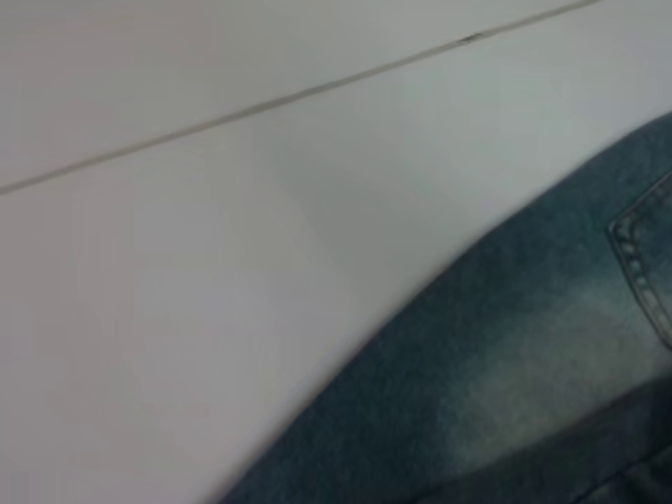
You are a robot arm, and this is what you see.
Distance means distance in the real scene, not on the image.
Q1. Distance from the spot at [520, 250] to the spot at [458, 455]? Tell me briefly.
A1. About 10.1 centimetres, straight-line.

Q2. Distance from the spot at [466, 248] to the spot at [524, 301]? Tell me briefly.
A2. About 3.6 centimetres, straight-line.

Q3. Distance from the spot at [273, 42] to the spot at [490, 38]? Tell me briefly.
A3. About 13.1 centimetres, straight-line.

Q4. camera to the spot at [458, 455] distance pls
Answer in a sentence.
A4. It's about 23.6 centimetres away.

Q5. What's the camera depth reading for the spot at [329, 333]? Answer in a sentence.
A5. The spot at [329, 333] sits about 25.9 centimetres away.

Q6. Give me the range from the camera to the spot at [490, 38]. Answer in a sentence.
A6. It's roughly 38.4 centimetres from the lens.

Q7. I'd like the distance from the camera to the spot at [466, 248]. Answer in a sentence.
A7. It's roughly 29.3 centimetres from the lens.

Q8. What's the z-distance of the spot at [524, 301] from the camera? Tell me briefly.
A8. Depth: 27.5 centimetres.

